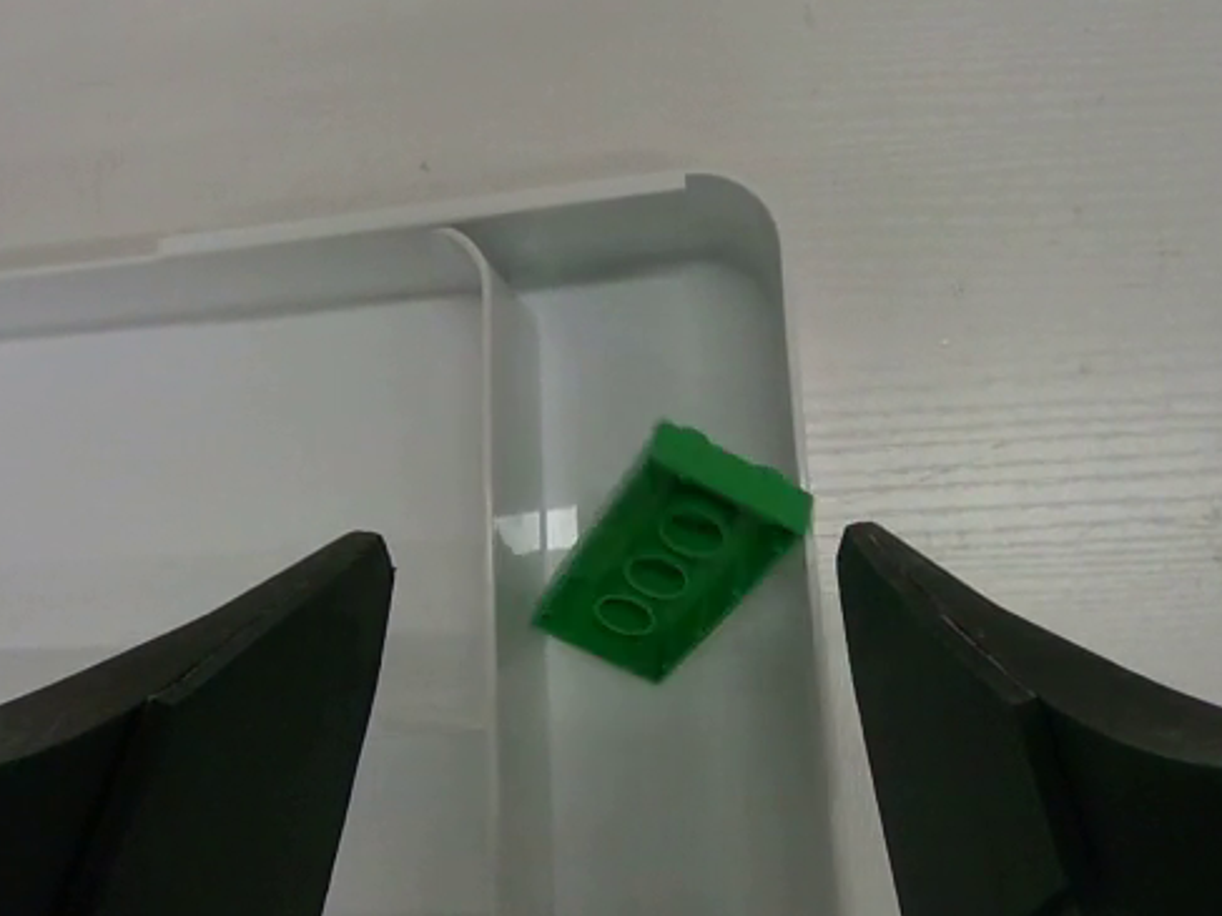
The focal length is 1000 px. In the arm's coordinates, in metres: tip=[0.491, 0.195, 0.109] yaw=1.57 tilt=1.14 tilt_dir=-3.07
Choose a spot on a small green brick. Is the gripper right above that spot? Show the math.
Small green brick: at (633, 603)
Where the gripper would land: (655, 579)
Error right in the picture ≈ -0.005 m
Error up in the picture ≈ -0.004 m
Picture right, in the arm's axes = (cos(yaw), sin(yaw)) = (cos(1.57), sin(1.57)) = (0.001, 1.000)
Picture up, in the arm's axes = (-sin(yaw), cos(yaw)) = (-1.000, 0.001)
Move = error right × picture right + error up × picture up = -0.005 × (0.001, 1.000) + (-0.004) × (-1.000, 0.001) = (0.004, -0.005) m
Goal = tip + move = (0.491, 0.195) + (0.004, -0.005) = (0.495, 0.190) m
Distance to move = √(0.004² + (-0.005)²) = 0.006 m
Lined up (within 0.02 m)? 0.006 < 0.02, so yes
